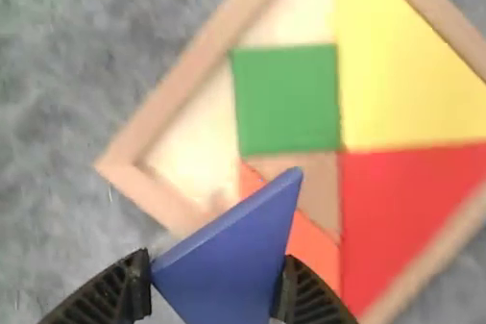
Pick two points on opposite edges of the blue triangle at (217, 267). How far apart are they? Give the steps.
Physical size ≈ 3.3 cm
Edges: (163, 254), (274, 281)
Size in the image = sqrt((274 - 163)^2 + (281 - 254)^2) = 114 px
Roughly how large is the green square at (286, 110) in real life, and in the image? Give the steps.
Physical size ≈ 3.8 cm
Edges: (283, 48), (289, 152)
Size in the image = sqrt((289 - 283)^2 + (152 - 48)^2) = 104 px
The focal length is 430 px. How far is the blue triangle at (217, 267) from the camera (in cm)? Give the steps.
Distance = focal length * physical size / size in the image = 430 * 3.3 / 114 = 12.4 cm
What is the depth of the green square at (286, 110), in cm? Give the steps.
Distance = focal length * physical size / size in the image = 430 * 3.8 / 104 = 15.7 cm
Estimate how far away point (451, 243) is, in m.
0.169
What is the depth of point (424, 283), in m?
0.180
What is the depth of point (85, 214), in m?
0.167
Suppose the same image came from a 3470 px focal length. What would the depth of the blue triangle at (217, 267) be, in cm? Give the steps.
Distance = focal length * physical size / size in the image = 3470 * 3.3 / 114 = 100.4 cm
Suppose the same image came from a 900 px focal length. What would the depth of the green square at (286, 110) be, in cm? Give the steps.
Distance = focal length * physical size / size in the image = 900 * 3.8 / 104 = 32.9 cm
